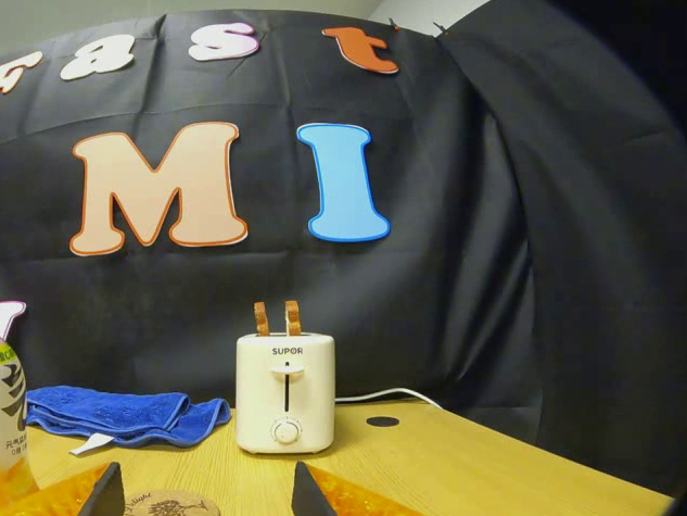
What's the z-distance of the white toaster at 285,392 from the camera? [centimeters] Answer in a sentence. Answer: Measured from the camera, the white toaster at 285,392 is 38.9 cm away.
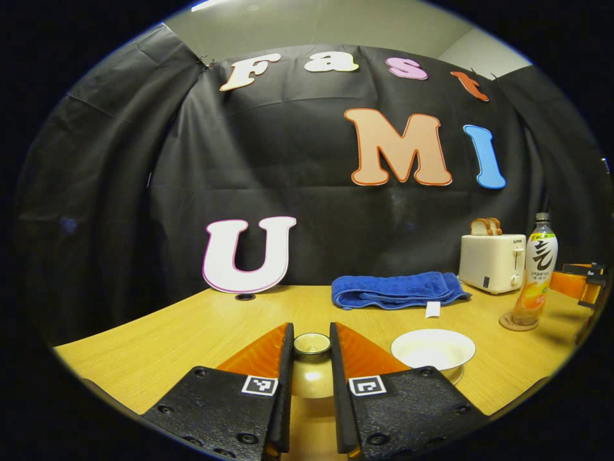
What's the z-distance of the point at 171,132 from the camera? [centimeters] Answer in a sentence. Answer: Measured from the camera, the point at 171,132 is 55.6 cm away.
